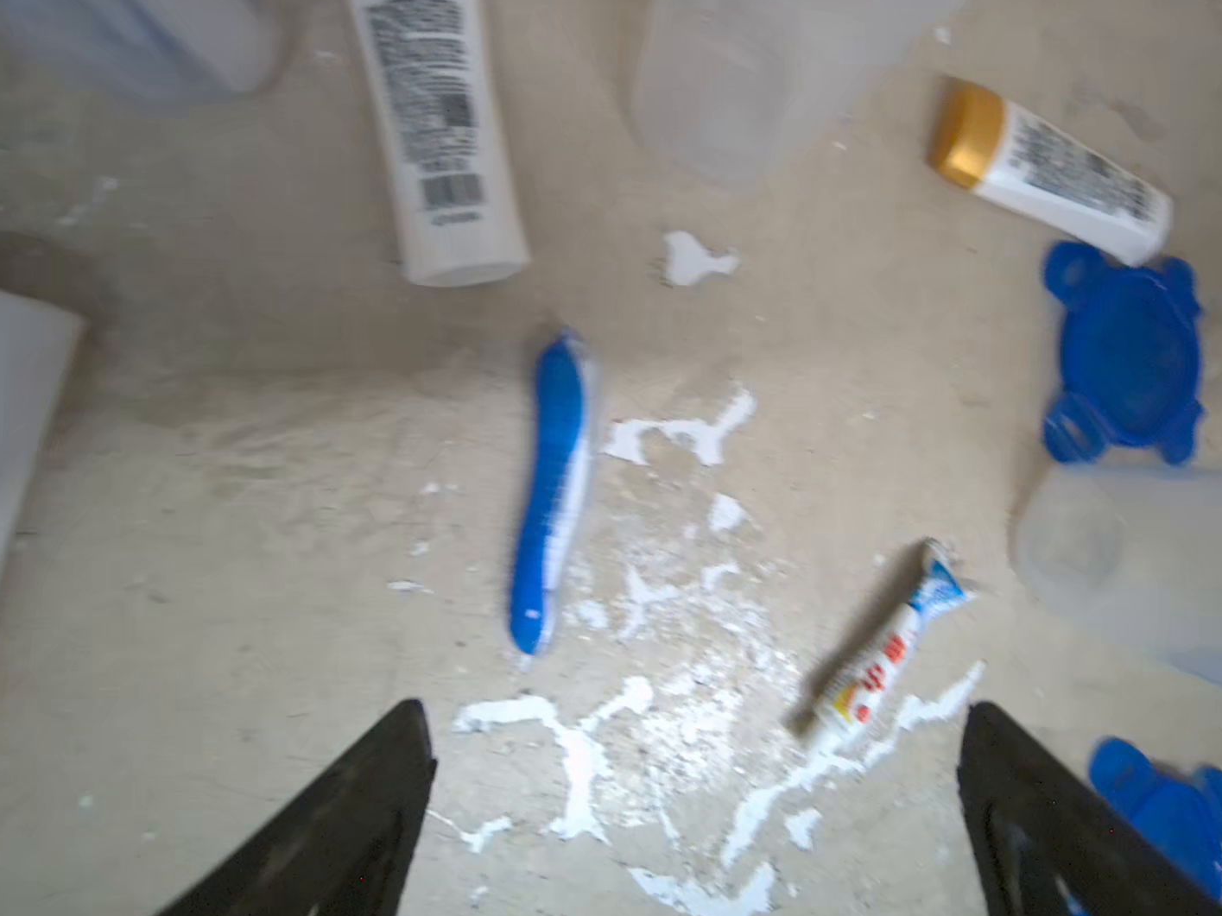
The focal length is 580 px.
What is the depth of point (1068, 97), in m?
0.295
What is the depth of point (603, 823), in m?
0.221
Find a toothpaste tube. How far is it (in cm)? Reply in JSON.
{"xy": [847, 705], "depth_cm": 23.3}
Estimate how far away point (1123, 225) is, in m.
0.269
